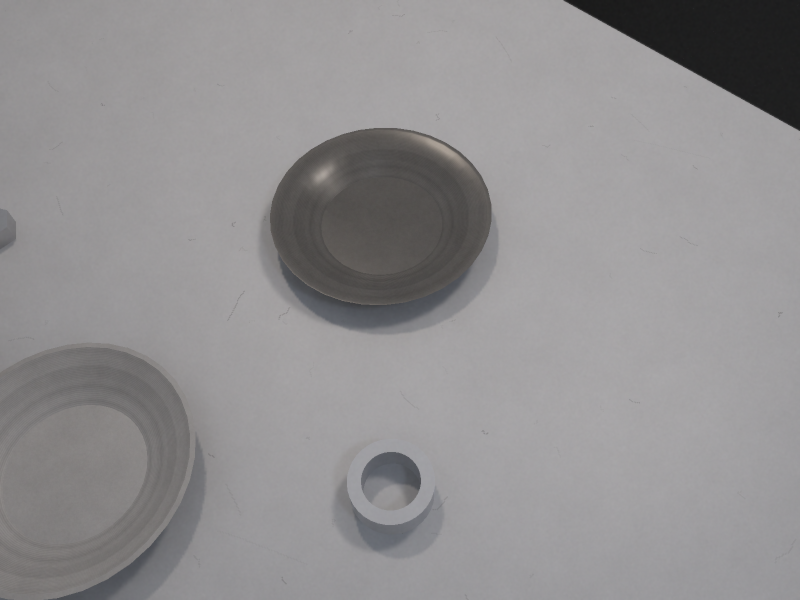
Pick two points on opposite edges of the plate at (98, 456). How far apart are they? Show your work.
True size ≈ 13.7 cm
Endpoints: (98, 343), (98, 582)
Apparent size = 582 - 343 = 239 px
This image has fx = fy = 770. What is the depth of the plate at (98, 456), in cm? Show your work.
Depth = focal length * true size / apparent size = 770 * 13.7 / 239 = 44.1 cm
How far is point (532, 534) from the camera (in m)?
0.414
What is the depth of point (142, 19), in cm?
63.9
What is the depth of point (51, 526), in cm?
42.0
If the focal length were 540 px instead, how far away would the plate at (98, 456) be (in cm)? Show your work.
Depth = focal length * true size / apparent size = 540 * 13.7 / 239 = 31.0 cm
